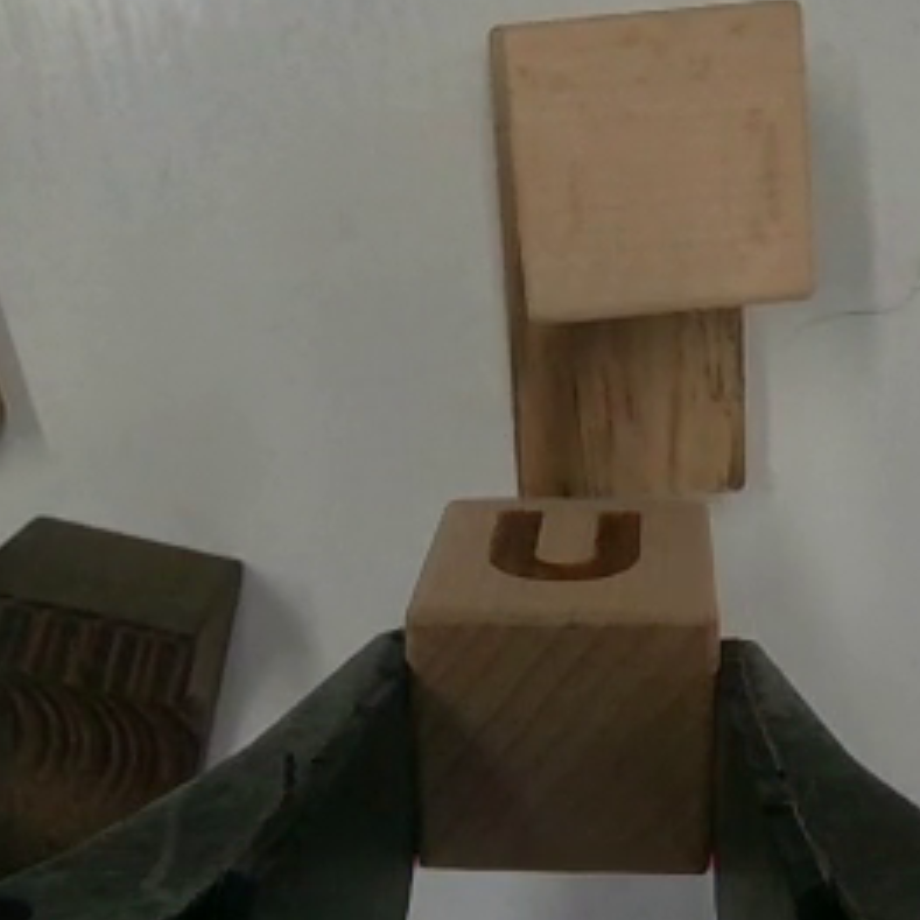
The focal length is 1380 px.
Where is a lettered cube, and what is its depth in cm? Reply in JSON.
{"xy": [568, 610], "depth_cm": 12.8}
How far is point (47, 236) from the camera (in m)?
0.179
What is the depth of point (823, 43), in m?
0.177
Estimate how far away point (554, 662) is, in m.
0.129
